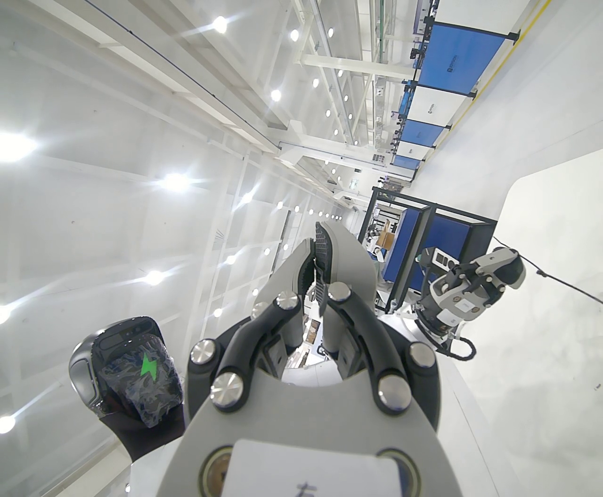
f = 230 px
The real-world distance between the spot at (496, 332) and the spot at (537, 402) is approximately 20 centimeters.
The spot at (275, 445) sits 5 centimeters from the camera.
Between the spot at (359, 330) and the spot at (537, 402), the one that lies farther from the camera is the spot at (537, 402).
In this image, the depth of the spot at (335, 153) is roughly 517 centimeters.
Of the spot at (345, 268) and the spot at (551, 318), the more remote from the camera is the spot at (551, 318).
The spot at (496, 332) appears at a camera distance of 55 centimeters.
